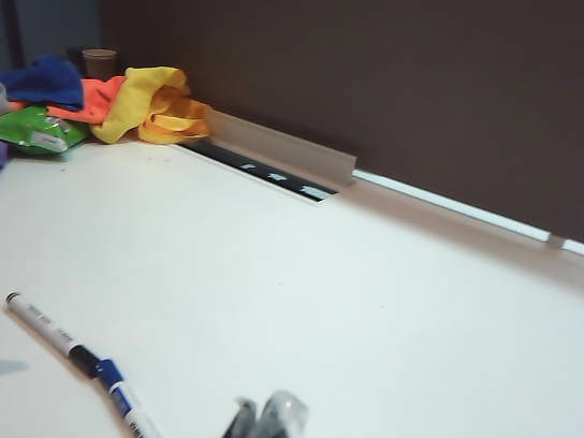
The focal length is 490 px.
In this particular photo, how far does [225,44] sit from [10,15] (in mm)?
2969

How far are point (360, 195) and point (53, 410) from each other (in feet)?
1.789

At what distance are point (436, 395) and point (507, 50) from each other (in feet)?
1.459

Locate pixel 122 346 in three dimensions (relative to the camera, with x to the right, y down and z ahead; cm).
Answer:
(-15.4, 11.6, 45.4)

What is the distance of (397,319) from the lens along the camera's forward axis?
0.518m

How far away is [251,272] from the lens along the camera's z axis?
57.9 cm

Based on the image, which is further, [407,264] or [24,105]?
[24,105]

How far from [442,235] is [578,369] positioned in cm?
26.7

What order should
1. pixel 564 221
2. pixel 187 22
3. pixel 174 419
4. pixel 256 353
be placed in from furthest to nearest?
1. pixel 187 22
2. pixel 564 221
3. pixel 256 353
4. pixel 174 419

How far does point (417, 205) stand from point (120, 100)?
22.83 inches

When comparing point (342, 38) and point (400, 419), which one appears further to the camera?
point (342, 38)

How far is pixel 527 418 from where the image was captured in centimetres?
41.0

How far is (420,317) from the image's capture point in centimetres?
52.5

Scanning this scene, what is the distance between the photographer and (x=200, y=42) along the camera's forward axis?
96.3cm

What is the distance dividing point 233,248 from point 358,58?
364mm

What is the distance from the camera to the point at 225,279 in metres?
0.562

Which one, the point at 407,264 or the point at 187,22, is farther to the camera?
the point at 187,22

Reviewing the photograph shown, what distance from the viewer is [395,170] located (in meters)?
0.795

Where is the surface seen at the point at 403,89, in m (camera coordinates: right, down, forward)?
(0.168, -0.195, 0.732)

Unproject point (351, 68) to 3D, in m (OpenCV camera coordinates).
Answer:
(0.095, -0.240, 0.772)

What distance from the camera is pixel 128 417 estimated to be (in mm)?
368

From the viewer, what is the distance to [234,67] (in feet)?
3.048

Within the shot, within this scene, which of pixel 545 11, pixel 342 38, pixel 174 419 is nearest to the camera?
pixel 174 419
